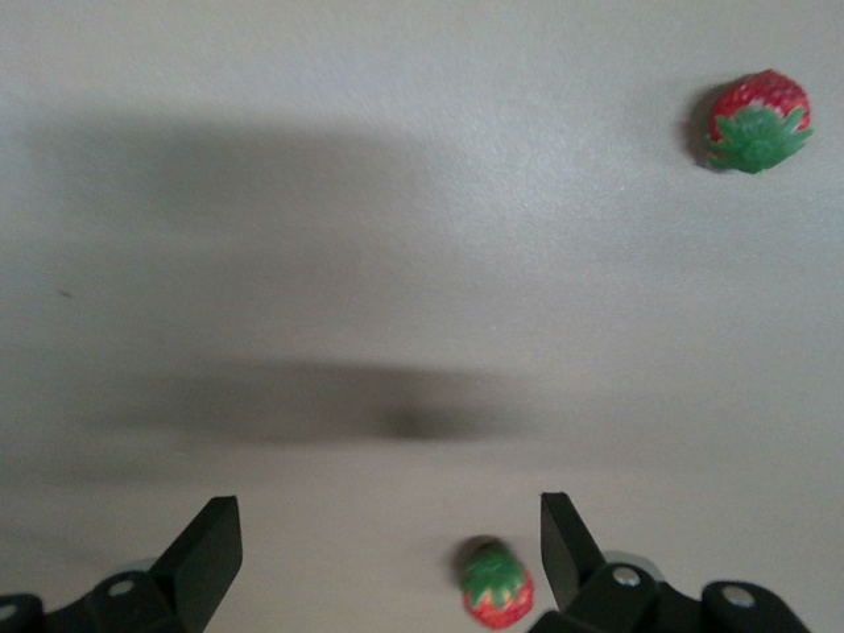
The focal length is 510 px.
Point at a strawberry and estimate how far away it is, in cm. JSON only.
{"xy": [760, 118], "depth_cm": 17.5}
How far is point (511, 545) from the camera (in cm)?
24.1
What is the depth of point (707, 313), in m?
0.217
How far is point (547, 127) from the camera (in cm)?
19.0
